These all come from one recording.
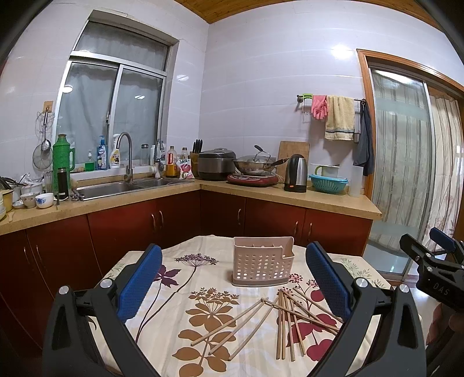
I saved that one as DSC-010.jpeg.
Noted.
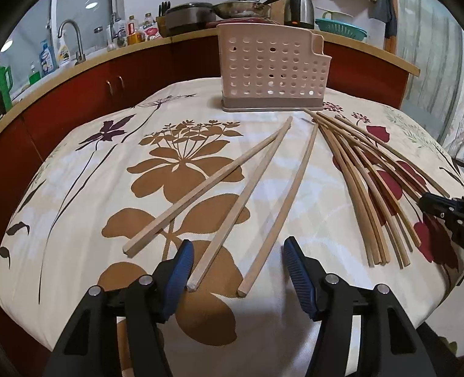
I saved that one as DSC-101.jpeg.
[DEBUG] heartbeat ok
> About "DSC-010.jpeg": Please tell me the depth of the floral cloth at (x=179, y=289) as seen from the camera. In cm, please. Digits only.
46.1
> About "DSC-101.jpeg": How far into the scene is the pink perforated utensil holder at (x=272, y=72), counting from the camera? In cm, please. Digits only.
24.0
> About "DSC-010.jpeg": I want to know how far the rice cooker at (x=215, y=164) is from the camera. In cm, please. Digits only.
132.3
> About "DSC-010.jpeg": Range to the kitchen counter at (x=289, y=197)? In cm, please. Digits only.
91.1
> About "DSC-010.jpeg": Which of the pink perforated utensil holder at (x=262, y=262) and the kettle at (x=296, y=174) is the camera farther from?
kettle
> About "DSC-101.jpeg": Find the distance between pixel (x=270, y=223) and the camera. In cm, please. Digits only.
13.8
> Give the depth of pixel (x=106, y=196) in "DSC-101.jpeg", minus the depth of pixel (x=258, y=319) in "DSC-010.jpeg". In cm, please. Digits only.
-20.4
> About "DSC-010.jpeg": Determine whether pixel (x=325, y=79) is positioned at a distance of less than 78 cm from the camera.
no
